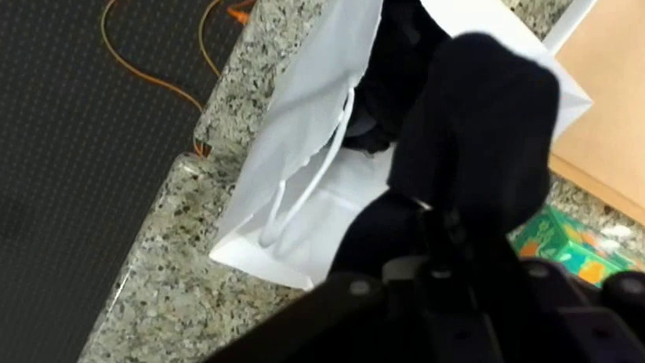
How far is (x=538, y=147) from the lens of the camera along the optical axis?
0.469ft

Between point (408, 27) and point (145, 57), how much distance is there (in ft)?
3.60

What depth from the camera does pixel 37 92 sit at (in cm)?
159.9

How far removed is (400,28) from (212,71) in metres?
1.02

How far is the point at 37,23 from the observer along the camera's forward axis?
1.51 metres

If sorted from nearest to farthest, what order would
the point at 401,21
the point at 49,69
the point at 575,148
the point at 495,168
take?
the point at 495,168 → the point at 401,21 → the point at 575,148 → the point at 49,69

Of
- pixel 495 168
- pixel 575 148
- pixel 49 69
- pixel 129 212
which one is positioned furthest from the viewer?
pixel 129 212

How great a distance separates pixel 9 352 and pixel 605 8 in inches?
83.77

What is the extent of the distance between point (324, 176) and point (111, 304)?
0.31 meters

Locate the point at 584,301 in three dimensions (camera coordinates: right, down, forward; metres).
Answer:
(0.053, 0.024, 0.113)

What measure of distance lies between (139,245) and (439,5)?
46.4 centimetres

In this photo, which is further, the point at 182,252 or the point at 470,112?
the point at 182,252

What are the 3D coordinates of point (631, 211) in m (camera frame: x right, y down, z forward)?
(0.399, 0.038, 0.720)

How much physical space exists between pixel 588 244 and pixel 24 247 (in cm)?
169.3

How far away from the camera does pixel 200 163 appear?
0.62 m

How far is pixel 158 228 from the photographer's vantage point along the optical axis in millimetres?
647

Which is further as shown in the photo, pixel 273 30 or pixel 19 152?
pixel 19 152

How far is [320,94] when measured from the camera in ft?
1.32

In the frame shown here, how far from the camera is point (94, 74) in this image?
1.57m

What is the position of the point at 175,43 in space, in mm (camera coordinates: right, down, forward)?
(-378, -357, 1525)

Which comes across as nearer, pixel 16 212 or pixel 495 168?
pixel 495 168

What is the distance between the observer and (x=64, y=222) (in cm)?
178.4

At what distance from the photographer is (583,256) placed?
26.31 inches
